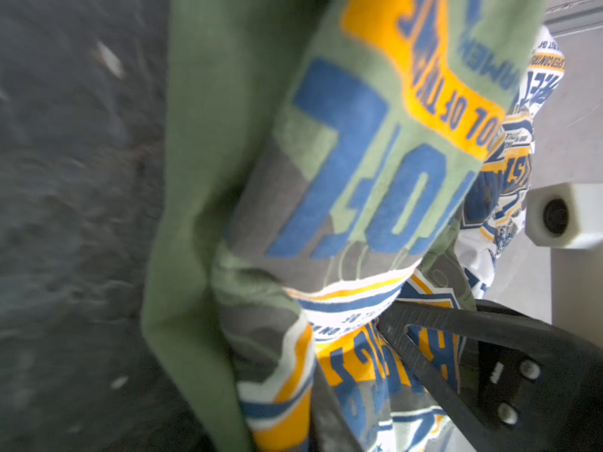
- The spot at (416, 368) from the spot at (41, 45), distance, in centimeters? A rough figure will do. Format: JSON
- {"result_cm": 17}
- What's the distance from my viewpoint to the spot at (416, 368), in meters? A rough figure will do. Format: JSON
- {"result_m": 0.14}
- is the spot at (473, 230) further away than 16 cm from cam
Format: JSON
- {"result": true}
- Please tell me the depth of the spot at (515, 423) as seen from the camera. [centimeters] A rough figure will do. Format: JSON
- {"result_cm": 12}
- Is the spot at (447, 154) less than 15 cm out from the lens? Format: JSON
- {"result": true}
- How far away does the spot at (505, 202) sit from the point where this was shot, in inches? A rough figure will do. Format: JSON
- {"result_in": 12}
